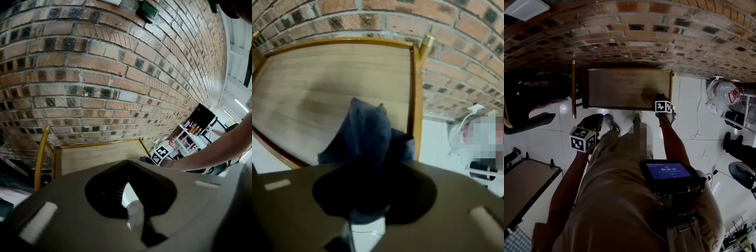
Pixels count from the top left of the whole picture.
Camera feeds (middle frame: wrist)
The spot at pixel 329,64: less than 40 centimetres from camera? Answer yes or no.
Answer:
Yes.
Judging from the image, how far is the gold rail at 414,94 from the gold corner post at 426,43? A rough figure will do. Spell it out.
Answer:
Eleven centimetres.
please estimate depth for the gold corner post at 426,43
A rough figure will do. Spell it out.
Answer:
Twelve centimetres.
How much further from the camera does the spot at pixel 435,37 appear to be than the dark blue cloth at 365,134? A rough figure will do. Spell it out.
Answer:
Six centimetres.
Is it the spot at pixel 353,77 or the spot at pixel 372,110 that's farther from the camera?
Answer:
The spot at pixel 353,77.
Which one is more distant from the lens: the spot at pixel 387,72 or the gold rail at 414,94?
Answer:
The spot at pixel 387,72.
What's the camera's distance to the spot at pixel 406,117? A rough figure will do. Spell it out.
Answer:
Twelve centimetres.
